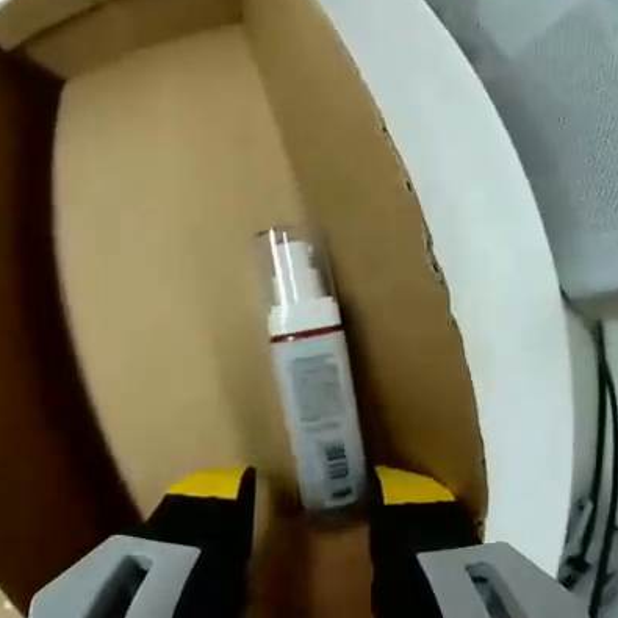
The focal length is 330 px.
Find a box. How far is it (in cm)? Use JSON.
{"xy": [165, 104], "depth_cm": 13.7}
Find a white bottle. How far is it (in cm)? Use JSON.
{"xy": [304, 318], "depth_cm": 11.2}
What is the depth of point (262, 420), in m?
0.14
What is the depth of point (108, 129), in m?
0.13
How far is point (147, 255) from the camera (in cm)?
13.3
